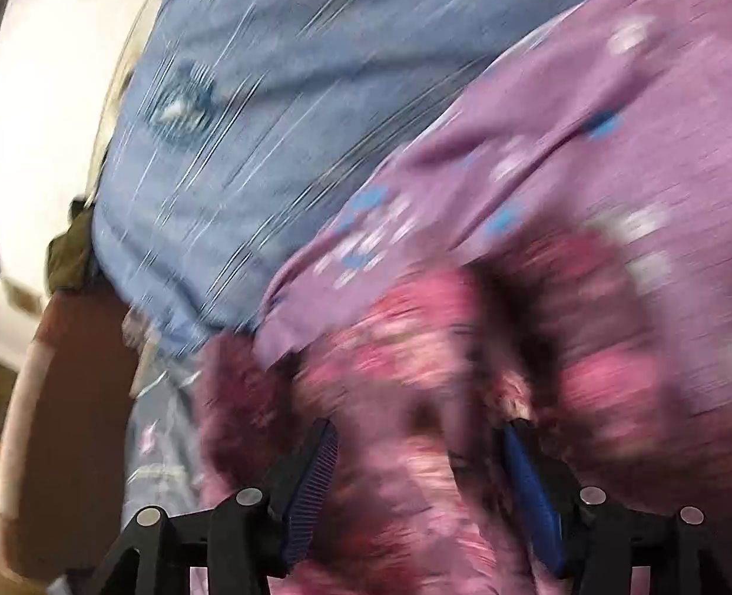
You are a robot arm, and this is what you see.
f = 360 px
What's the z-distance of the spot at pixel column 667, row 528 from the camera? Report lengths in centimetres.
approx. 5.0 centimetres
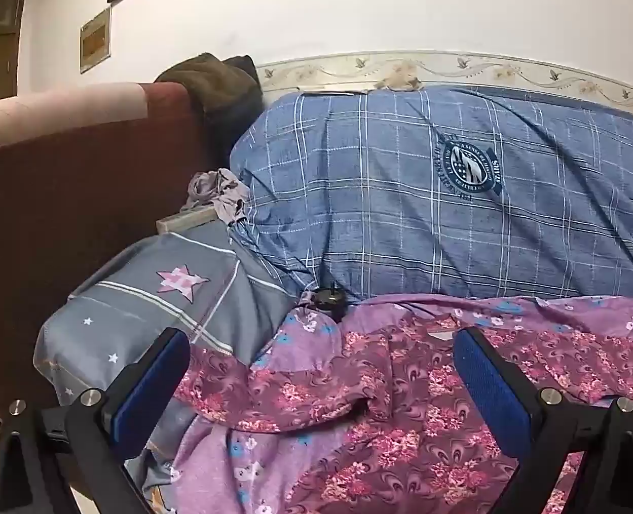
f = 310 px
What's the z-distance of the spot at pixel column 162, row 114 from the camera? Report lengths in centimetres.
approx. 60.9 centimetres
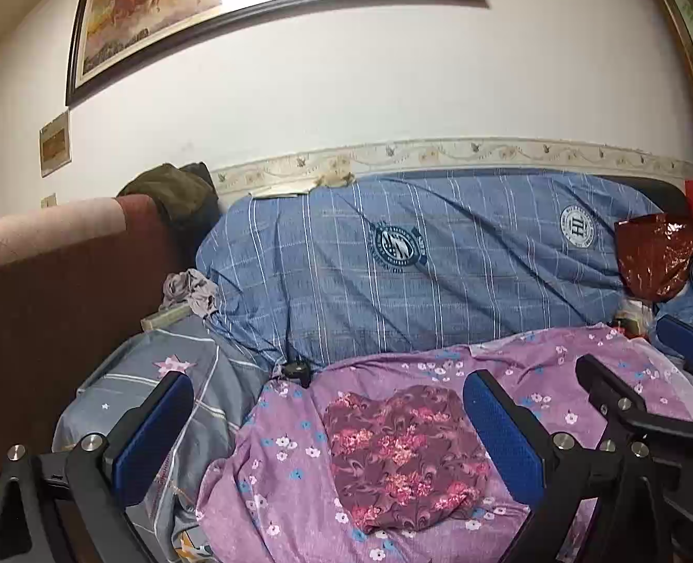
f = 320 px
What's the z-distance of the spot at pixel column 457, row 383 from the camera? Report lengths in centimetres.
approx. 66.1 centimetres
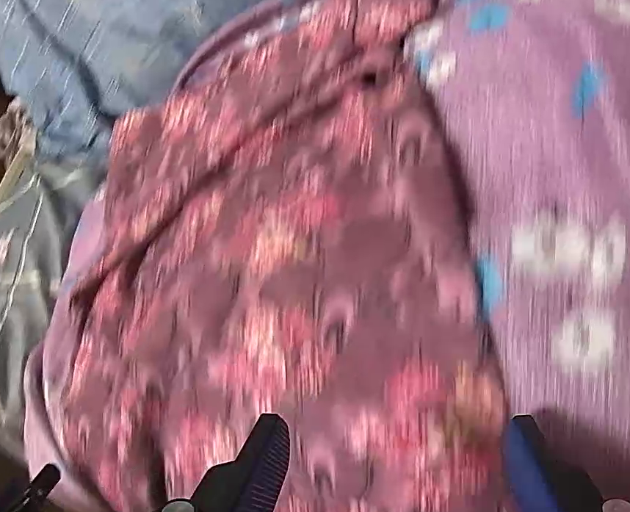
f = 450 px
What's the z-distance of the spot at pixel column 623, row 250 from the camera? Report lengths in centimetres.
approx. 12.5 centimetres
